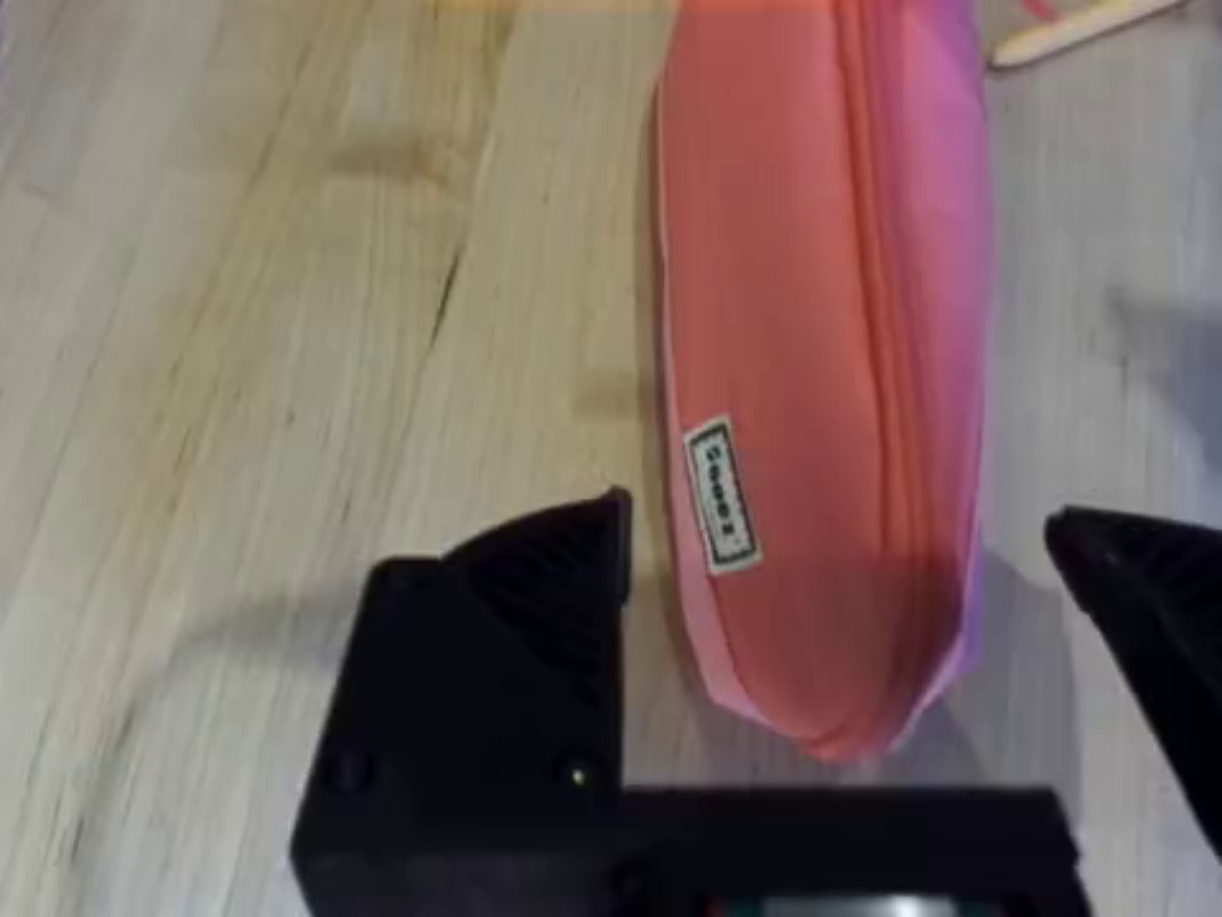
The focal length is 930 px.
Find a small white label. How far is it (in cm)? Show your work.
Location: (719, 492)
Endpoints: (706, 424), (736, 569)
Apparent span = √((736 − 706)² + (569 − 424)²) = 148 px
Actual span ≈ 3.6 cm
Depth = focal length × actual span ÷ apparent span = 930 × 3.6 ÷ 148 = 22.6 cm
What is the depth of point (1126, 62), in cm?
32.3
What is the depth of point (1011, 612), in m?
0.269
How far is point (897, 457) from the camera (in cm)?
18.5
